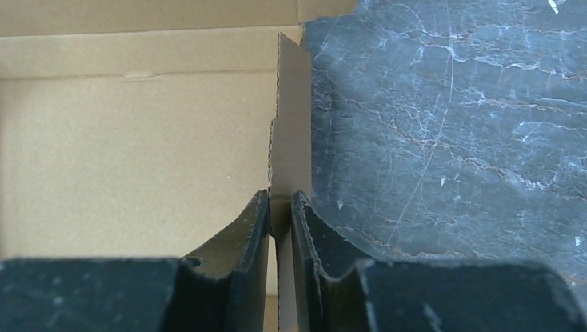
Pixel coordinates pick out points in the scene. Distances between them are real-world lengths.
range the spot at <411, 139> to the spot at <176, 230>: 15 cm
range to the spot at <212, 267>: 7 cm
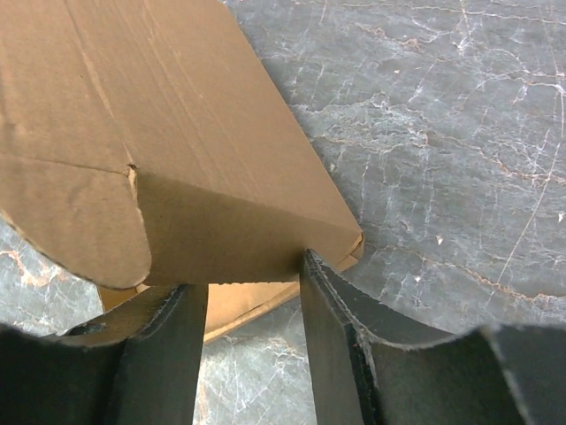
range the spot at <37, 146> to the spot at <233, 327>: 16 cm
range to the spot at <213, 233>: 11 cm
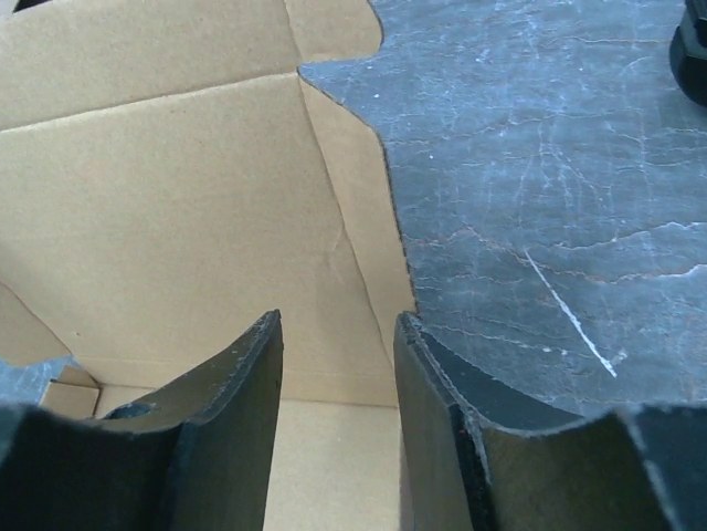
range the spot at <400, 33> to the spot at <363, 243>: 22 cm
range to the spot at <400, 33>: 32 cm
